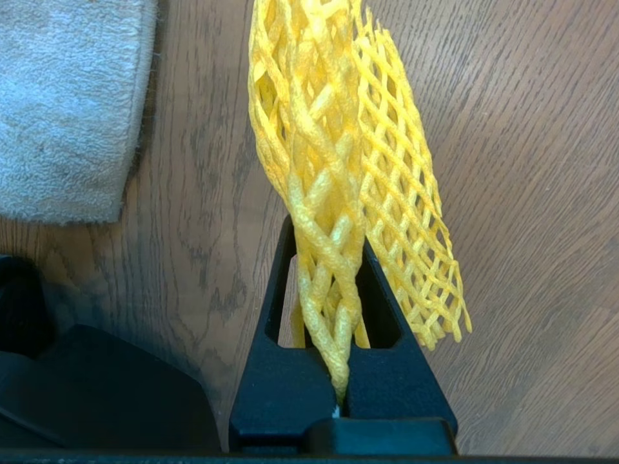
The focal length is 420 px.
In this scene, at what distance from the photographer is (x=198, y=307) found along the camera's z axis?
49.5cm

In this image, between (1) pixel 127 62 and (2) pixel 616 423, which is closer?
(1) pixel 127 62

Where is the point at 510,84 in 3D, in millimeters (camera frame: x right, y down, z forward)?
(178, -132, 377)

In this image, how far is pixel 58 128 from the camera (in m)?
0.367

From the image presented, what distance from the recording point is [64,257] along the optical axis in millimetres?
465

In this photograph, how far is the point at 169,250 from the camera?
0.459 m

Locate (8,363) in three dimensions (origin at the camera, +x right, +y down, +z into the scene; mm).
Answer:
(-250, 109, 324)

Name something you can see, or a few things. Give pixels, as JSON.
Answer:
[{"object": "cloth", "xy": [349, 161]}]

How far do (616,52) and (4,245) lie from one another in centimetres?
65.0

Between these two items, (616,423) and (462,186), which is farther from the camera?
(616,423)

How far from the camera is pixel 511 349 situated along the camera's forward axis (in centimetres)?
52.2

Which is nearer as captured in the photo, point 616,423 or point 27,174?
point 27,174

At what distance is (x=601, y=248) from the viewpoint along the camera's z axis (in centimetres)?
45.7

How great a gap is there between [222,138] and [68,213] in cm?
17.3

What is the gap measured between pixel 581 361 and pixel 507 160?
30.1cm

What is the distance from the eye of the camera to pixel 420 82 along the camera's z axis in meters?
0.375

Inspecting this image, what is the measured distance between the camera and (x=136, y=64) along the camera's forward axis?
351 millimetres

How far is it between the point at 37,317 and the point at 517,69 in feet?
1.893
